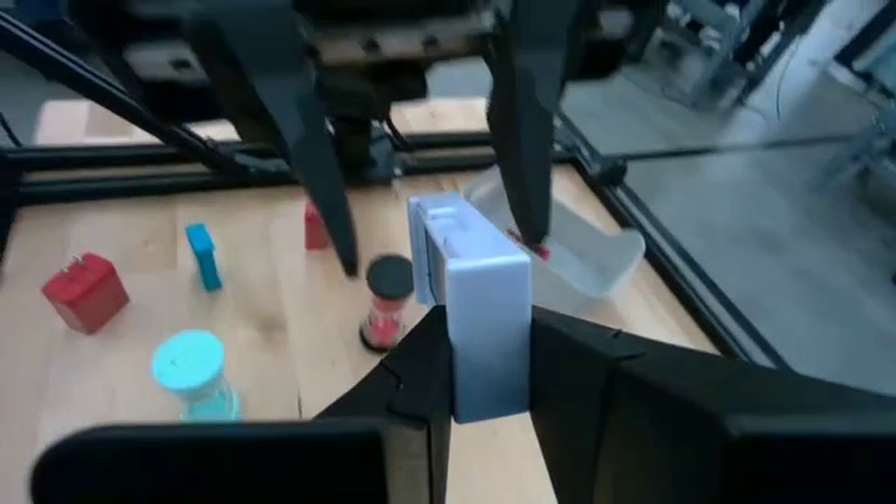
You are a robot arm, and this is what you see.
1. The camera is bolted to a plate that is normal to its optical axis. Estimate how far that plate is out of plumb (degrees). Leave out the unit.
47
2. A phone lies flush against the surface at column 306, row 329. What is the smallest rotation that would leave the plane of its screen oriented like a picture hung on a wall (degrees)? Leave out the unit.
90
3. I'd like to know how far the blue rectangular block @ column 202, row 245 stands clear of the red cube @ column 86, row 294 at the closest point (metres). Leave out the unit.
0.061
